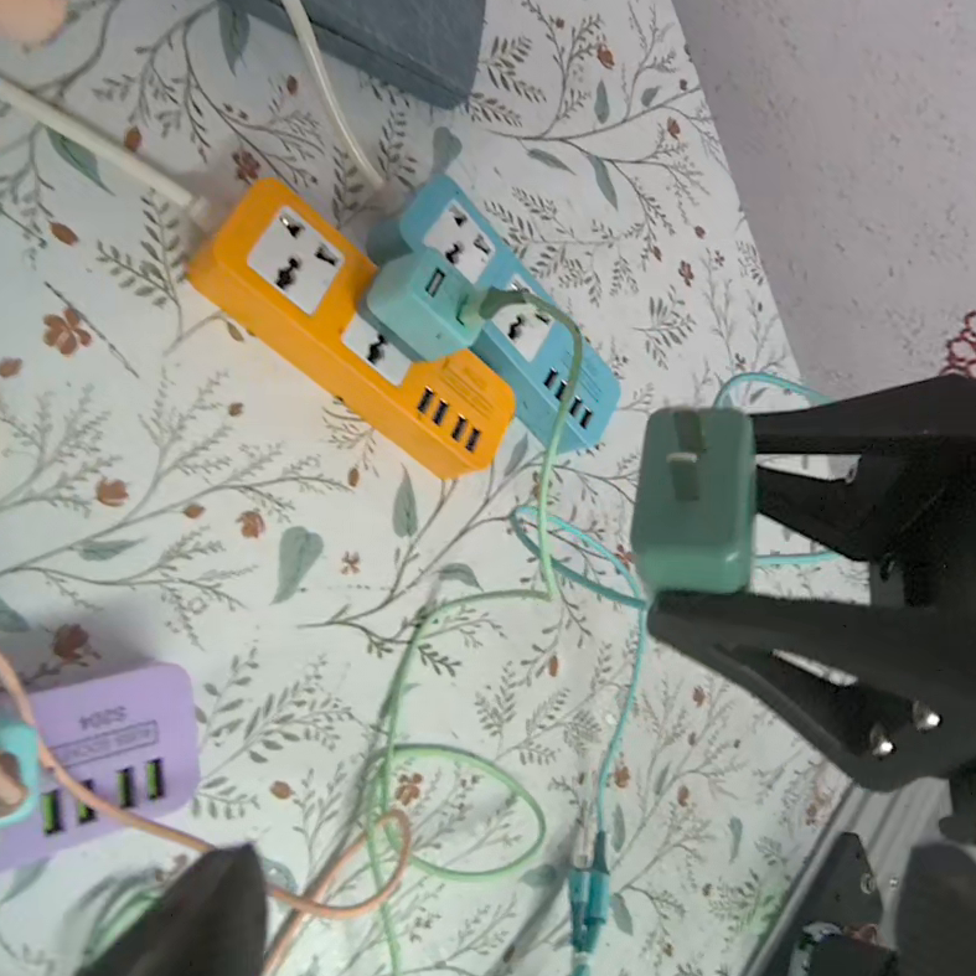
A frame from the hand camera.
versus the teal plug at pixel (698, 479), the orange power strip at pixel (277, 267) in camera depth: farther
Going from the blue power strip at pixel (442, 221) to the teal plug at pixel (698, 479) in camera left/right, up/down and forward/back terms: 10cm to the right, 10cm down and 20cm back.
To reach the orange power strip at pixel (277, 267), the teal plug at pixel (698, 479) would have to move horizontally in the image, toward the left.
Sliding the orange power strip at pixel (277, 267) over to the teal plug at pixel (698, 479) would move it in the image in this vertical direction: down.
